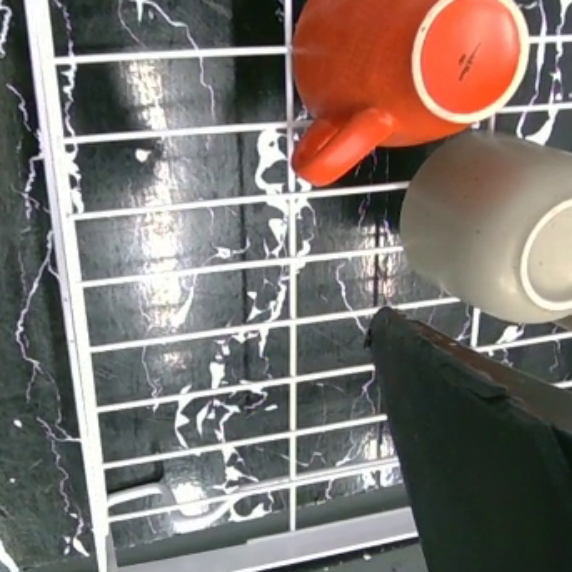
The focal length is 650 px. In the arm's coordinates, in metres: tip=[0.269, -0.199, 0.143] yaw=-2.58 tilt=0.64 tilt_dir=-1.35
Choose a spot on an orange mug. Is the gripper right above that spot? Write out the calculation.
Orange mug: at (409, 44)
Where the gripper would land: (113, 198)
Gap right in the picture ≈ 0.071 m
Gap up in the picture ≈ 0.062 m
Picture right, in the arm's axes = (cos(yaw), sin(yaw)) = (cos(-2.58), sin(-2.58)) = (-0.846, -0.533)
Picture up, in the arm's axes = (-sin(yaw), cos(yaw)) = (0.533, -0.846)
Move = gap right × picture right + gap up × picture up = 0.071 × (-0.846, -0.533) + 0.062 × (0.533, -0.846) = (-0.027, -0.090) m
Target = tip + move = (0.269, -0.199) + (-0.027, -0.090) = (0.242, -0.289) m
Length of the move = √((-0.027)² + (-0.090)²) = 0.094 m
Lined up (within 0.02 m)? 0.094 ≥ 0.02, so no
